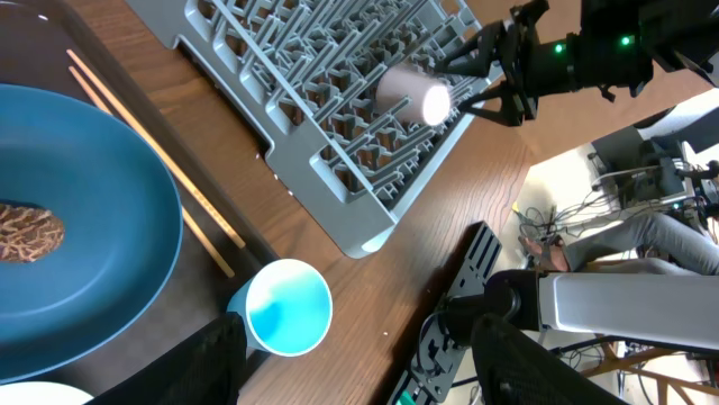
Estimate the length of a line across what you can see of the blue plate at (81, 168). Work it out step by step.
Real span: about 18.5 cm
Edges: (90, 106), (90, 351)
Span in pixels = 351 - 106 = 245 px
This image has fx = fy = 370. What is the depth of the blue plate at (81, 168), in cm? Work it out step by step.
Depth = focal length * real span / span in pixels = 370 * 18.5 / 245 = 27.9 cm
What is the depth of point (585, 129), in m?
0.802
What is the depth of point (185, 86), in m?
0.397
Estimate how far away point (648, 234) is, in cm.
182.7
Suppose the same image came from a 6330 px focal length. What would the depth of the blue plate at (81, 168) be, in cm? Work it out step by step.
Depth = focal length * real span / span in pixels = 6330 * 18.5 / 245 = 478.0 cm
